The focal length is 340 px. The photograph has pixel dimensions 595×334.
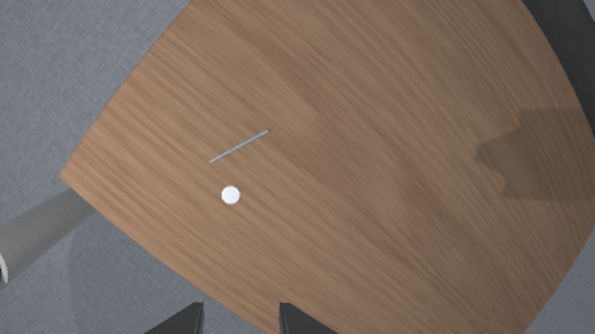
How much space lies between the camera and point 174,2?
1.128 m

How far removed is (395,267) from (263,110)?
29.5cm

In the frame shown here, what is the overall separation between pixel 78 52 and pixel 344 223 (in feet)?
4.047

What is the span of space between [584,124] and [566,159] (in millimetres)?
101

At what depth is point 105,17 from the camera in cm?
107.9

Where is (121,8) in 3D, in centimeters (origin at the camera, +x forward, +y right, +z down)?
(108.7, -66.6, -63.0)

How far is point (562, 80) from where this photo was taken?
0.494 meters

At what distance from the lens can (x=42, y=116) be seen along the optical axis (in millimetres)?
1084

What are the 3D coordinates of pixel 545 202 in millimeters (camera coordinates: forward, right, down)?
(524, 477, 63)

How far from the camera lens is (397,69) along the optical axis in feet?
1.389

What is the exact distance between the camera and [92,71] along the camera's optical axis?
3.623 ft

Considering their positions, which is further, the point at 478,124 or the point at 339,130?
the point at 478,124

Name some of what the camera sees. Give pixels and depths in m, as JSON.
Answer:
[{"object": "coin", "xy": [230, 194], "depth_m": 0.405}]

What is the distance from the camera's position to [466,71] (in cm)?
44.5

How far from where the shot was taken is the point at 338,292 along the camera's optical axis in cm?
46.0

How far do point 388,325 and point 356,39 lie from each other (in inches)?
16.76
